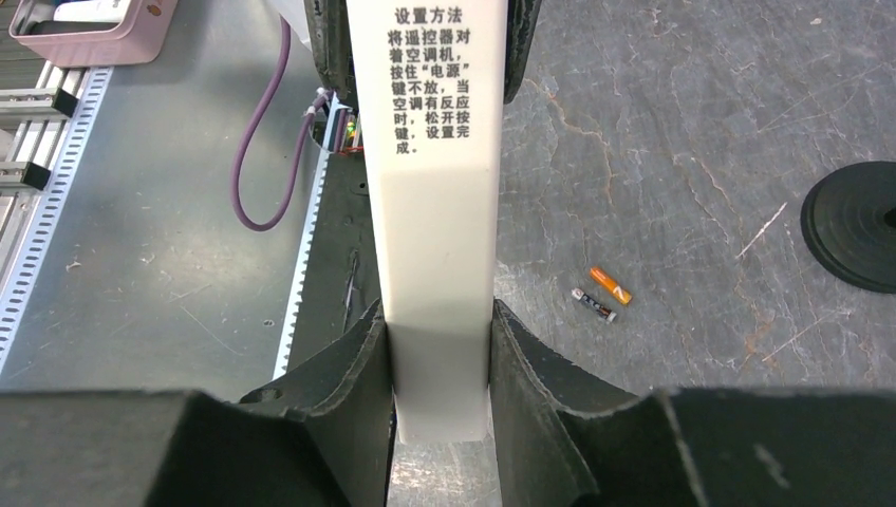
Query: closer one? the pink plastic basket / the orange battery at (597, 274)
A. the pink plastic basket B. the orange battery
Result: B
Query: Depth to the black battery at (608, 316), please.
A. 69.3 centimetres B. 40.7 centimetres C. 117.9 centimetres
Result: B
